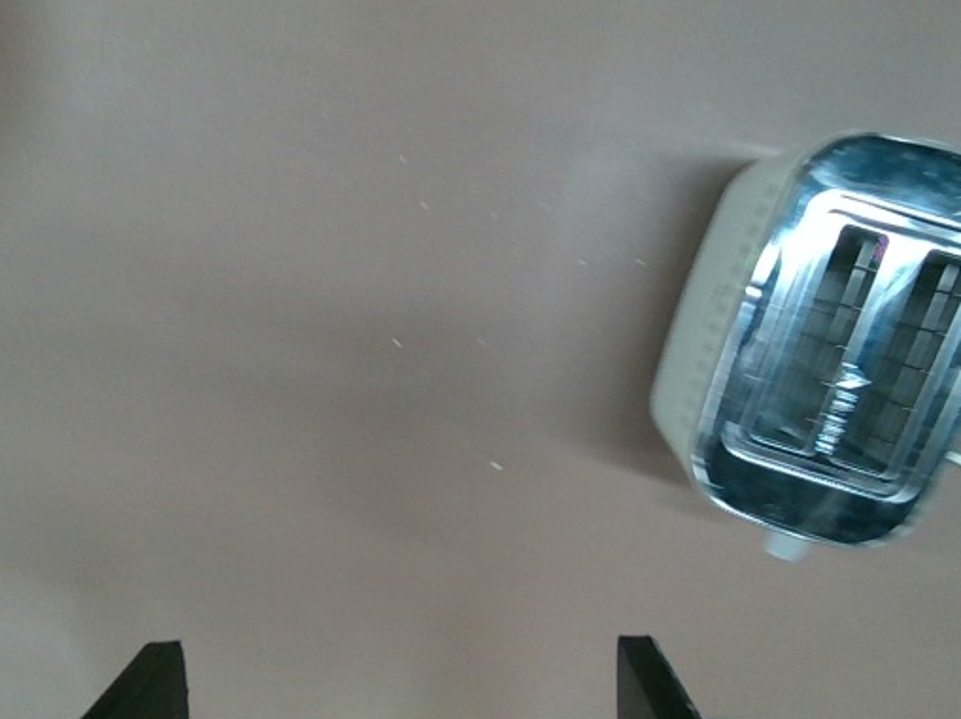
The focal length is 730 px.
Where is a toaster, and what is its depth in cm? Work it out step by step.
Pixel: (854, 297)
Edge pixels: (763, 524), (917, 143)
Apparent span = sqrt((917 - 763)^2 + (524 - 143)^2) = 411 px
Actual span: about 24.2 cm
Distance = focal length * actual span / apparent span = 730 * 24.2 / 411 = 43.0 cm
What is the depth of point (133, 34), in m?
0.607
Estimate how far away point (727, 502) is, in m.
0.465
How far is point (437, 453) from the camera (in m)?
0.659
